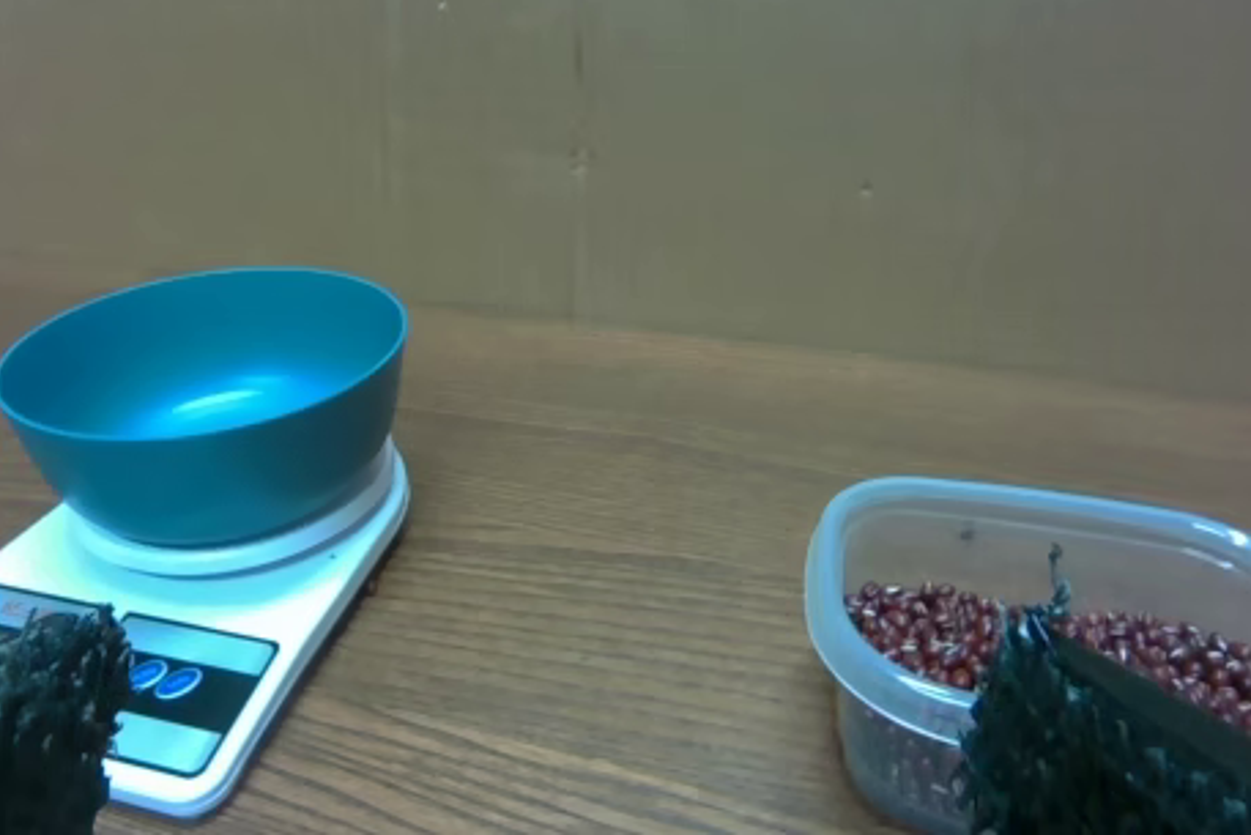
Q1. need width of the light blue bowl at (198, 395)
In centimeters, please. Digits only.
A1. 13.8

